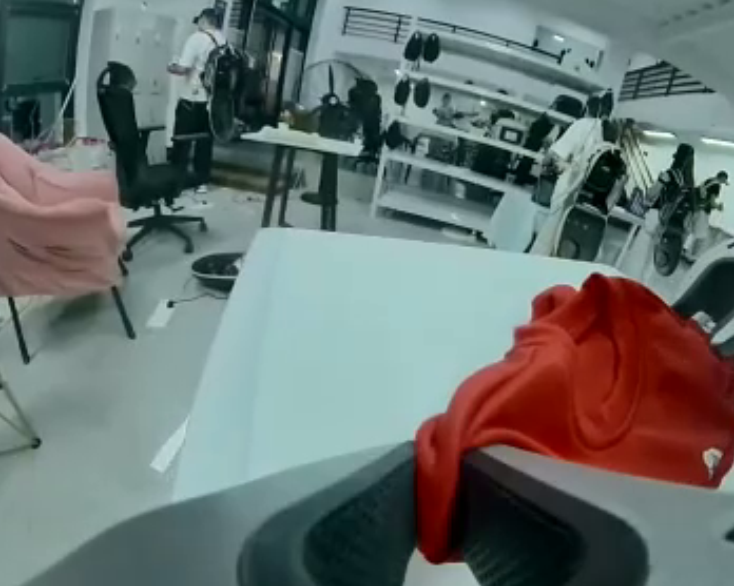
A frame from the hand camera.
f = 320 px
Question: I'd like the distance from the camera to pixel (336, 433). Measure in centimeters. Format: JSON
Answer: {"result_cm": 21.5}

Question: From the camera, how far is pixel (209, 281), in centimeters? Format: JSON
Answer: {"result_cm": 165.2}

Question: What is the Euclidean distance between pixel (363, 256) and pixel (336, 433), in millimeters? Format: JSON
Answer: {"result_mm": 303}

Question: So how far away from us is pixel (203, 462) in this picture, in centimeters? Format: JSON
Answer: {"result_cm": 18.1}

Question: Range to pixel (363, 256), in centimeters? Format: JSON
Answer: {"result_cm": 47.6}

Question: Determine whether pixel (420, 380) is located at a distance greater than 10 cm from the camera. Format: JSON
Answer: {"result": true}

